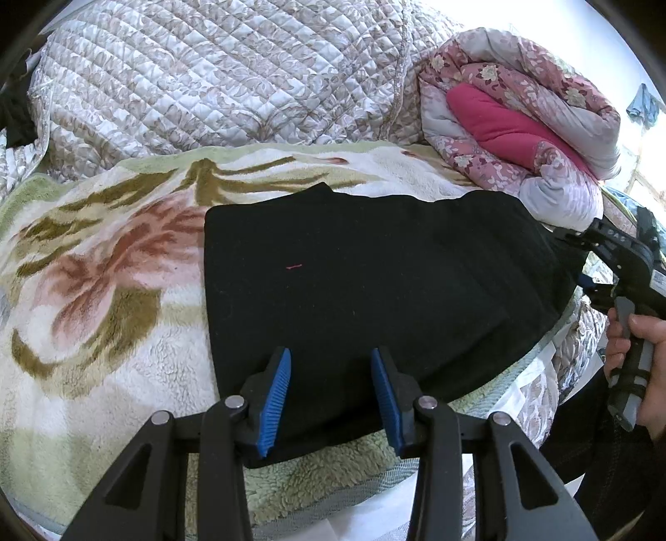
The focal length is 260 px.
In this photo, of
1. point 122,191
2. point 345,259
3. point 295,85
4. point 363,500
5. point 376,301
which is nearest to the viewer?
point 363,500

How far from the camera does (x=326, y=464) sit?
9.7 centimetres

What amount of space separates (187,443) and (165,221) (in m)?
0.21

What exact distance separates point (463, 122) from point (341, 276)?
0.52 metres

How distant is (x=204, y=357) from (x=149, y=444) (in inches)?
2.98

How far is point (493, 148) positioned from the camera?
380 millimetres

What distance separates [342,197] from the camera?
0.24 m

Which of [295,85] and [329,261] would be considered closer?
[329,261]

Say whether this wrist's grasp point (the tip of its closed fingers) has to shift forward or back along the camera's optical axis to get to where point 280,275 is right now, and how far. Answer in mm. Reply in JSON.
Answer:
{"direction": "forward", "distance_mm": 29}

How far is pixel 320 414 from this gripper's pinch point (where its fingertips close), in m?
0.03

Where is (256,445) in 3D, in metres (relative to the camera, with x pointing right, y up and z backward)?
(-0.021, -0.047, -0.062)

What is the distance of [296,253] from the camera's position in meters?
0.17

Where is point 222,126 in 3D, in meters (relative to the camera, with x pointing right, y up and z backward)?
(-0.190, 0.285, -0.363)

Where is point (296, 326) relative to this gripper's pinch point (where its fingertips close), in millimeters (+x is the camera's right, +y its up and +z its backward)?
(-17, 13, -6)

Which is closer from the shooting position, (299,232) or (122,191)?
(299,232)

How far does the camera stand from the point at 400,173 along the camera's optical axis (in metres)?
0.37

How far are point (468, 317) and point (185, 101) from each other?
51.2 cm

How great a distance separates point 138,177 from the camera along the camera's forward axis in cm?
27.0

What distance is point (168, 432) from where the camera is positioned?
2.25 inches

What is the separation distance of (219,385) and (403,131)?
64.2 cm

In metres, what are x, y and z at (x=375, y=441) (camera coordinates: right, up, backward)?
(0.022, -0.075, -0.106)

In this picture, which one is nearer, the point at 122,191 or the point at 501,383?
the point at 501,383

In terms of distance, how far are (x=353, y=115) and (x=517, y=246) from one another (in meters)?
0.42

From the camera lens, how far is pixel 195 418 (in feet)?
0.23

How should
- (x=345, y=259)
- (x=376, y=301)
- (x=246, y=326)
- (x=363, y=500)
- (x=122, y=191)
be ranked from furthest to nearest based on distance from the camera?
(x=122, y=191) → (x=345, y=259) → (x=376, y=301) → (x=246, y=326) → (x=363, y=500)

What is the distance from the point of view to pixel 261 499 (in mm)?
80

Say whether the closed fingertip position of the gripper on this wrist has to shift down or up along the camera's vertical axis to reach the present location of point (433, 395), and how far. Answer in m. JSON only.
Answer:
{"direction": "down", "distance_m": 0.026}
